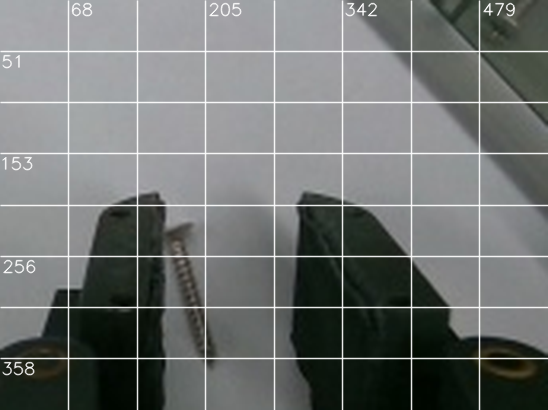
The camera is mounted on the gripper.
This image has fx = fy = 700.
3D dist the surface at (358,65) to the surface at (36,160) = 6.0cm.
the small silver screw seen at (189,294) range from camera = 11.6cm.
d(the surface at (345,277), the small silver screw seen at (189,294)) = 4.3cm.
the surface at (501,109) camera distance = 12.9cm.
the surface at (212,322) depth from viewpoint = 11.7cm.
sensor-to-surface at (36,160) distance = 11.9cm.
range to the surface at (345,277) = 8.0cm.
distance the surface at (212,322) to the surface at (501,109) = 6.4cm.
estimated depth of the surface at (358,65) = 12.9cm.
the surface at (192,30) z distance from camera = 12.7cm.
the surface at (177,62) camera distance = 12.5cm.
